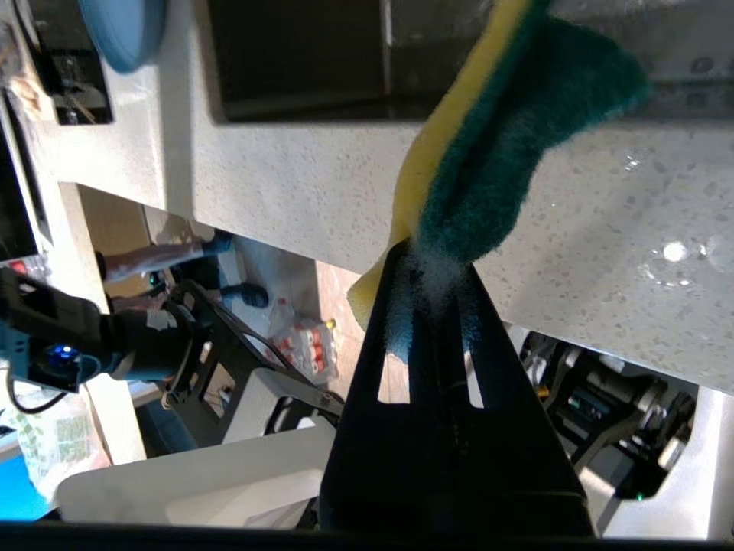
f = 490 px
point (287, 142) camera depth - 36 cm
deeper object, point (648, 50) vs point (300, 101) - point (300, 101)
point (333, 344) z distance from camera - 205 cm
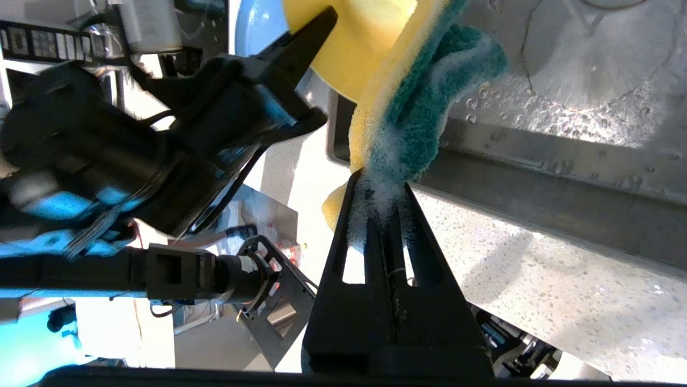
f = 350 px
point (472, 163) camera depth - 53 cm
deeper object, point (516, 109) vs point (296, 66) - point (516, 109)
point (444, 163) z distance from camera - 53 cm
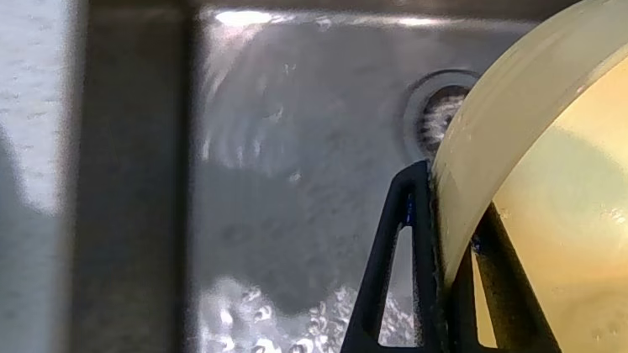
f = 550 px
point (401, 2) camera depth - 46 cm
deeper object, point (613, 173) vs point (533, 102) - point (613, 173)
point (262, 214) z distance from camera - 44 cm
